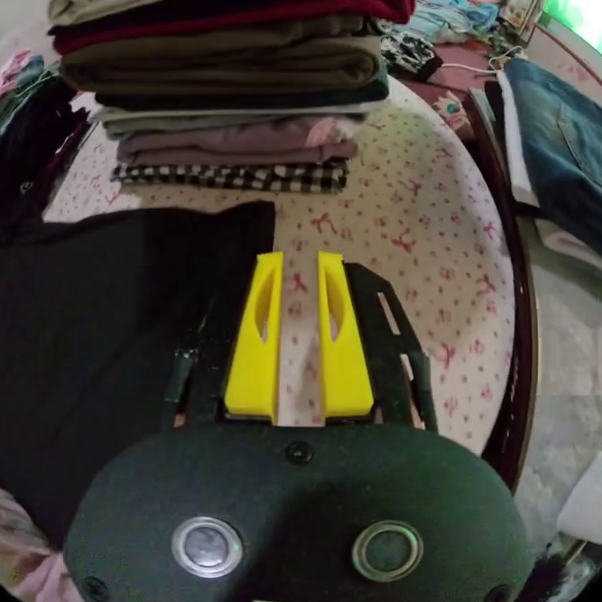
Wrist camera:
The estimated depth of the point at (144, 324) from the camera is 27.4 centimetres.
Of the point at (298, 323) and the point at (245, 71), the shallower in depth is the point at (245, 71).
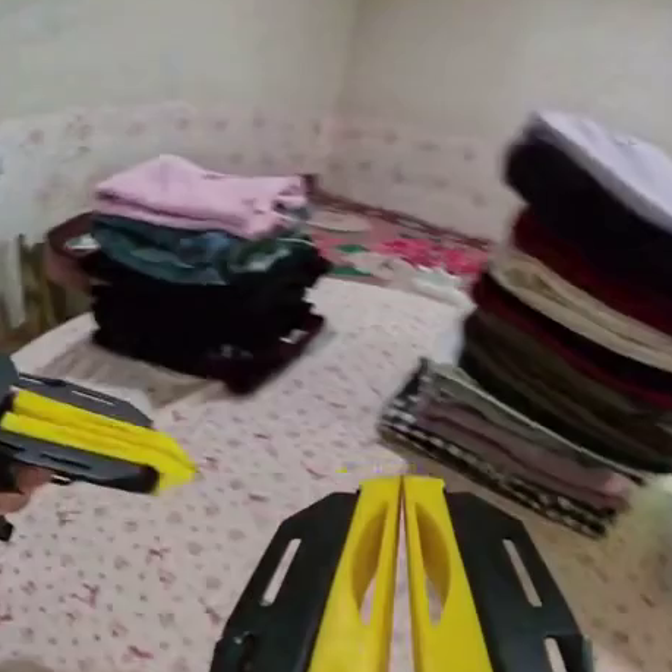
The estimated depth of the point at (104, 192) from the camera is 63.7 centimetres.
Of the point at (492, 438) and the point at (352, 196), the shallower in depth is the point at (492, 438).
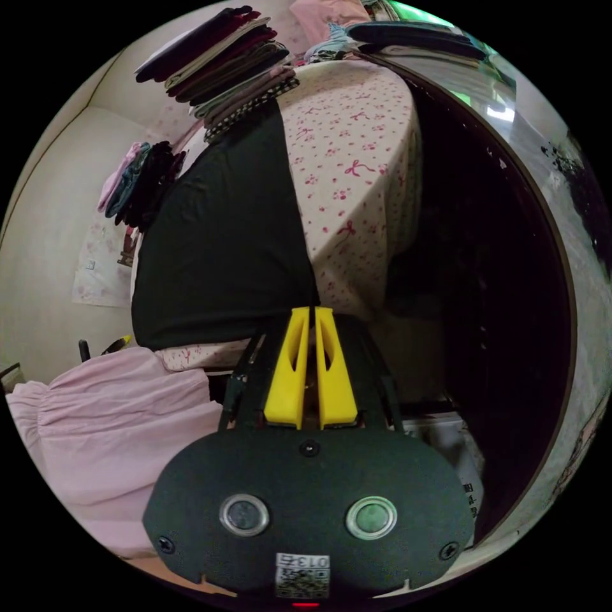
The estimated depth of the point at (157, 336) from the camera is 35.7 centimetres.
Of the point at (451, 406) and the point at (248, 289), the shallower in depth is the point at (248, 289).
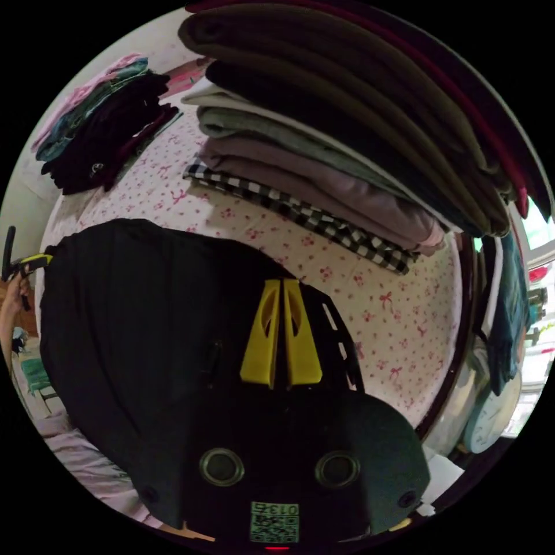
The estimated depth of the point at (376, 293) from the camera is 20.8 centimetres.
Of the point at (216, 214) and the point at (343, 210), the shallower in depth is the point at (343, 210).
